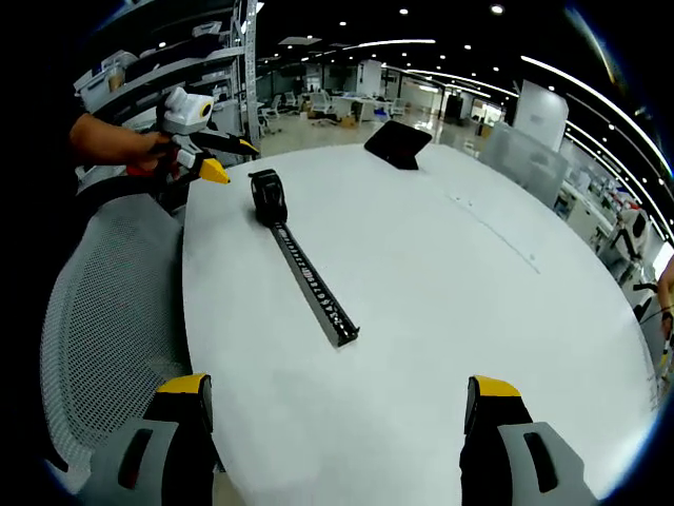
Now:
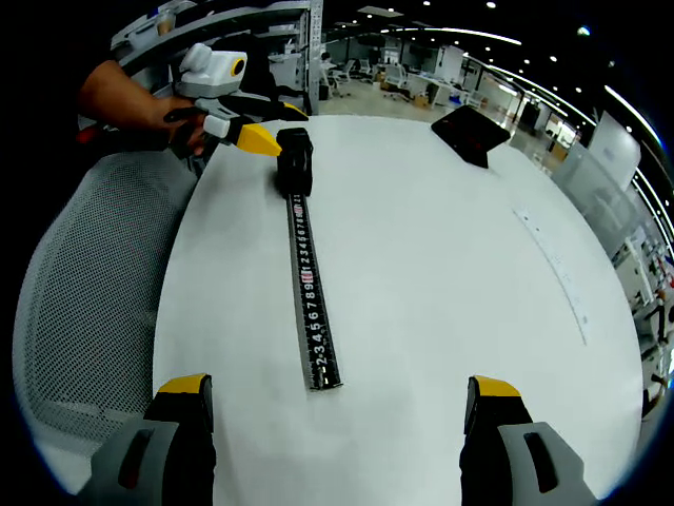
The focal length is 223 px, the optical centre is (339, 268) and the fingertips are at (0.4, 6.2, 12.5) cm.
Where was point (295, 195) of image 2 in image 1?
[276, 223]
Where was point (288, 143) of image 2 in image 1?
[260, 183]
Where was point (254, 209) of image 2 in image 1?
[244, 239]
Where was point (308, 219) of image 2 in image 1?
[292, 239]
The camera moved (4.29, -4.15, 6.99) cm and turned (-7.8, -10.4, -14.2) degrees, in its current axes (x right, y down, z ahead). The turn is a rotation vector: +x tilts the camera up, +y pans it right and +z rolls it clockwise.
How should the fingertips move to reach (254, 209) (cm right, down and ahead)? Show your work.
Same point in image 1: (244, 239)
Lens distortion: small
Without the rotation = (244, 239) rotated by (7.8, 10.4, 14.2) degrees = (299, 193)
Shift in x = 299 − 254 = 45 px
Pixels from centre = 299 − 339 = -40 px
Depth = (focal length × move right − pixels from centre × move ahead) ÷ shift = (223 × 4.29 − (-40) × 6.99) ÷ 45 = (956.67 − (-279.6)) ÷ 45 = 1236.27 ÷ 45 = 27.5 cm
Right of the camera ≈ -11.4 cm
Down from the camera ≈ -7.9 cm
From the fingertips = (right, down, depth) − fingertips = (-11.4, -7.9, 27.5) − (0.4, 6.2, 12.5) = (-11.8, -14.1, 15.0) cm
Between the fingers? no
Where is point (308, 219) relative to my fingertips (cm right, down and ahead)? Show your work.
Same point in image 1: (292, 239)
Lens distortion: small
Without the rotation = (292, 239) rotated by (7.8, 10.4, 14.2) degrees = (344, 203)
Shift in x = 344 − 308 = 36 px
Pixels from centre = 344 − 339 = 5 px
Depth = (focal length × move right − pixels from centre × move ahead) ÷ shift = (223 × 4.29 − 5 × 6.99) ÷ 36 = (956.67 − 34.95) ÷ 36 = 921.72 ÷ 36 = 25.6 cm
Right of the camera ≈ -3.7 cm
Down from the camera ≈ -5.7 cm
From the fingertips = (right, down, depth) − fingertips = (-3.7, -5.7, 25.6) − (0.4, 6.2, 12.5) = (-4.1, -11.9, 13.1) cm
Between the fingers? no
